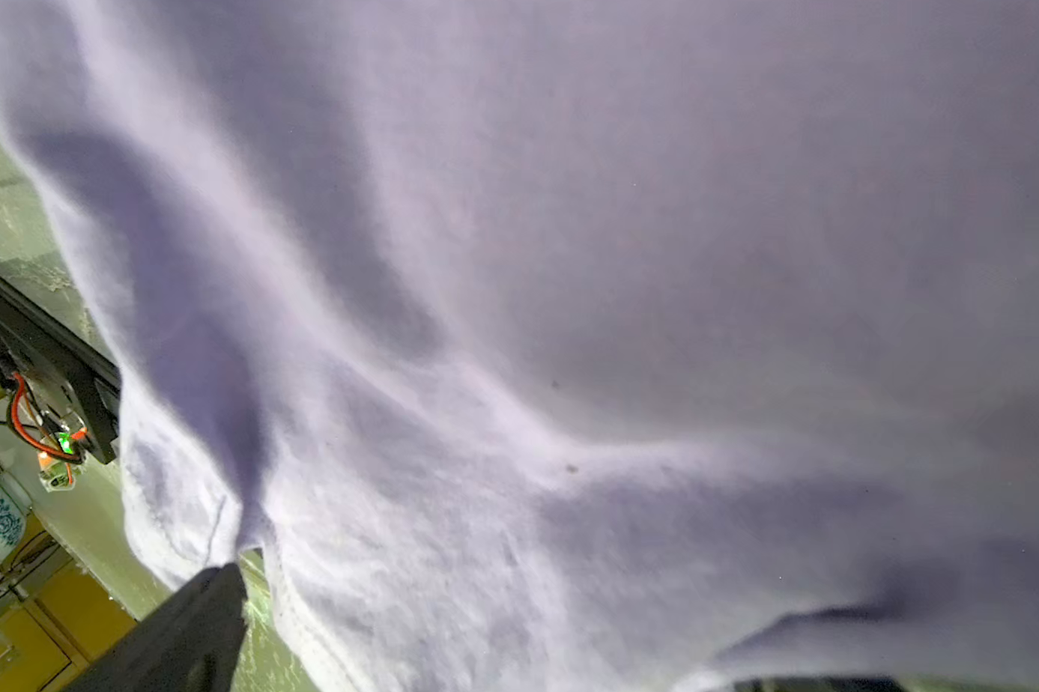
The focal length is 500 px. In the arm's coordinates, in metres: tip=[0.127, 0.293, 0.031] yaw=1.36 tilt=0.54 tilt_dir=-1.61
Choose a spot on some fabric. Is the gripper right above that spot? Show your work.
Fabric: pixel (779, 127)
Spot straight below the gripper: (518, 535)
Offset right in the image ≈ 0.026 m
Offset up in the image ≈ 0.079 m
Image right, in the arm's axes = (cos(yaw), sin(yaw)) = (cos(1.36), sin(1.36)) = (0.209, 0.978)
Image up, in the arm's axes = (-sin(yaw), cos(yaw)) = (-0.978, 0.209)
Move = offset right * image right + offset up * image up = 0.026 * (0.209, 0.978) + 0.079 * (-0.978, 0.209) = (-0.072, 0.042) m
New position = tip + move = (0.127, 0.293) + (-0.072, 0.042) = (0.055, 0.335) m
Length of the move = sqrt((-0.072)^2 + 0.042^2) = 0.083 m
Lined up (within 0.02 m)? 0.083 >= 0.02, so no
